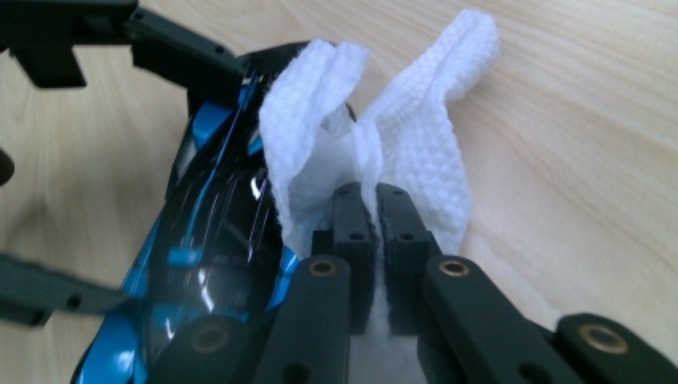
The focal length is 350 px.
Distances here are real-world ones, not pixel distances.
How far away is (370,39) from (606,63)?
10.0cm

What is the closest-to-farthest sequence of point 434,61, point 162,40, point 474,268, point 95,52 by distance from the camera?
point 474,268
point 162,40
point 434,61
point 95,52

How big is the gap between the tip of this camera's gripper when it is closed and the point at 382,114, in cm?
3.5

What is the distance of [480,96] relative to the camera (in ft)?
0.423

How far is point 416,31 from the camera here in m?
0.168

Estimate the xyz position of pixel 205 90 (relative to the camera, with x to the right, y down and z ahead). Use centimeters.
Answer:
(-5.0, -3.8, 13.0)

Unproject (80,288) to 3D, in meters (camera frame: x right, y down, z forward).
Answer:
(-0.061, 0.023, 0.081)

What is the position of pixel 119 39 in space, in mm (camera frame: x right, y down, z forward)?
(-79, -55, 124)

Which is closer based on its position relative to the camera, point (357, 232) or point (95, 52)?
point (357, 232)

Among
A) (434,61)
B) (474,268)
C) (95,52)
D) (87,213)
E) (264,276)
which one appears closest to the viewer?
(474,268)

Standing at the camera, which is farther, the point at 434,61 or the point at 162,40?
the point at 434,61

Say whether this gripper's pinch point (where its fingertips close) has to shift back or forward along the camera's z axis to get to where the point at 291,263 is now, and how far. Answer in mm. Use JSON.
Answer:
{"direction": "back", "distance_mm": 20}

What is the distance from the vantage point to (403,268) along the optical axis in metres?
0.074

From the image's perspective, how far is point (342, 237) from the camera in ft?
0.243

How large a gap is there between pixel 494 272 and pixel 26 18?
16.4 centimetres

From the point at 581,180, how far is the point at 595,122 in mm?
24

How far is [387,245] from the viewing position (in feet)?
0.254

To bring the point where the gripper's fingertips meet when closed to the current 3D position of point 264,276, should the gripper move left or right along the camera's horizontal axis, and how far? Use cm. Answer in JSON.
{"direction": "left", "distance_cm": 2.8}

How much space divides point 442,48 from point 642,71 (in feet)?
0.222

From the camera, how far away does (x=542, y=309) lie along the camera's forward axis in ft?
0.298

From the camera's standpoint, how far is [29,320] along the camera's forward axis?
0.083 meters

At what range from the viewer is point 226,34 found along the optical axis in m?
0.225

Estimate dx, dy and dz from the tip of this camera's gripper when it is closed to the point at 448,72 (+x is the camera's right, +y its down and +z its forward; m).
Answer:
(0.030, -0.048, 0.010)

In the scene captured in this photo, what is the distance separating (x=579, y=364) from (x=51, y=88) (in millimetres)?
186

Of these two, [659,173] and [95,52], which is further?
[95,52]

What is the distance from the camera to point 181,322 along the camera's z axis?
93mm

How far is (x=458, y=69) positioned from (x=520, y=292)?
0.075m
